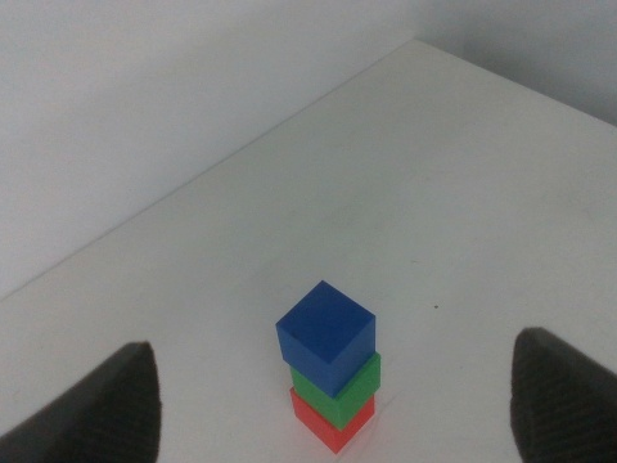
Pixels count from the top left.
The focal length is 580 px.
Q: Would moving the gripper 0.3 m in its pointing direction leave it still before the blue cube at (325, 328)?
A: Nope.
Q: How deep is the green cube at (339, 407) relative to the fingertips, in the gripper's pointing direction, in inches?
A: 9.4 in.
